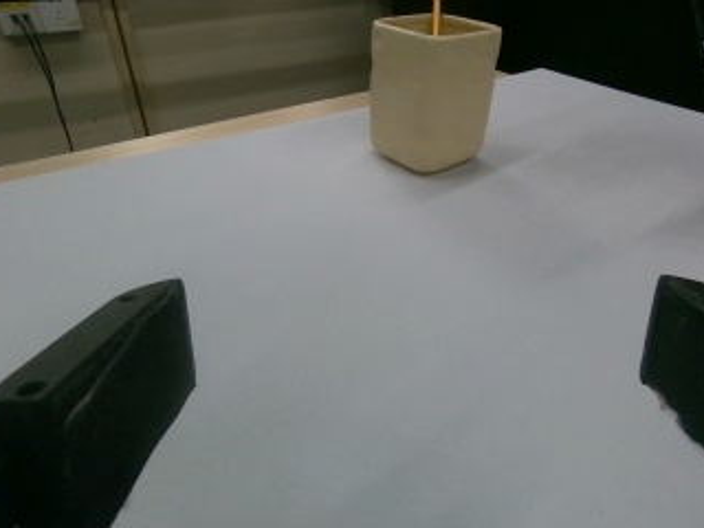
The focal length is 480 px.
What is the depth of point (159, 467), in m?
0.188
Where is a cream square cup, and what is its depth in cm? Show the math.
Location: (432, 78)
Edge pixels: (430, 173), (436, 36)
Size in the image = sqrt((436 - 430)^2 + (173 - 36)^2) = 137 px
True size ≈ 10.5 cm
Distance from the camera = focal length * true size / size in the image = 480 * 10.5 / 137 = 36.8 cm
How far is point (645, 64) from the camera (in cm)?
93.5
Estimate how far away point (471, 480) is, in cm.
18.8
